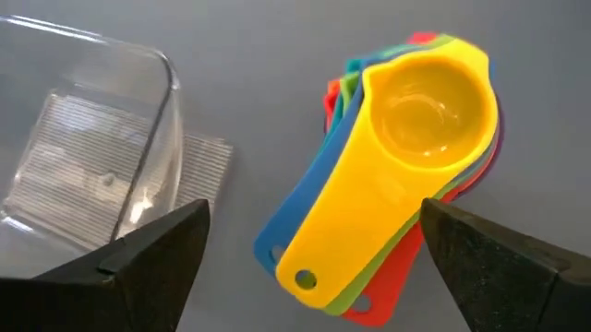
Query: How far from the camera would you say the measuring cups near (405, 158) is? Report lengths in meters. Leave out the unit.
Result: 0.134
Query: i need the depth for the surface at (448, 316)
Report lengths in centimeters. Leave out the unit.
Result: 18.1
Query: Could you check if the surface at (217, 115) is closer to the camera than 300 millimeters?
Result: Yes.
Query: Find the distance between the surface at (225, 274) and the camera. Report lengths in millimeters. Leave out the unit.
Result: 219
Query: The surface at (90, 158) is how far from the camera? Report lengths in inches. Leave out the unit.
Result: 10.6
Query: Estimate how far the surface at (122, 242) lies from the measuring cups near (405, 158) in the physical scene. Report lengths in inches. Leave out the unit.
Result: 4.4
